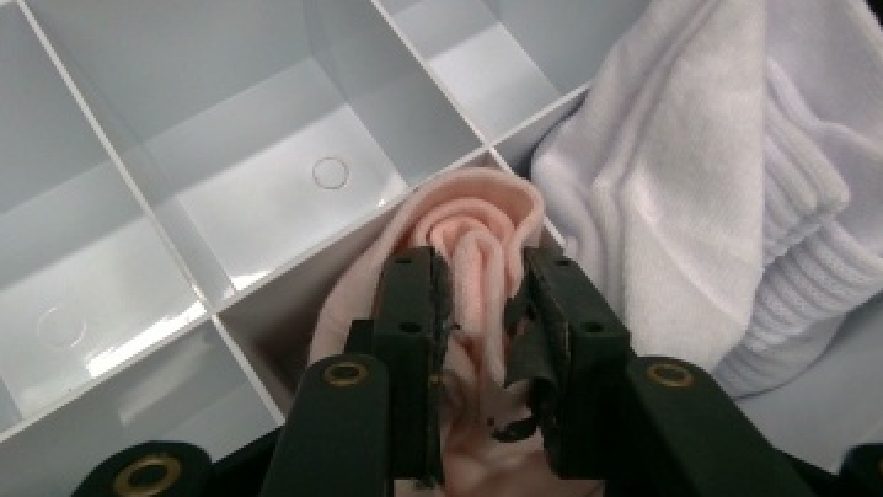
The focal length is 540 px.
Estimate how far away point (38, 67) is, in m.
0.120
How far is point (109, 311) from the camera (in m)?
0.147
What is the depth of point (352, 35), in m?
0.134
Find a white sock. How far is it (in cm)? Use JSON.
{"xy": [721, 185], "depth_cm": 9.2}
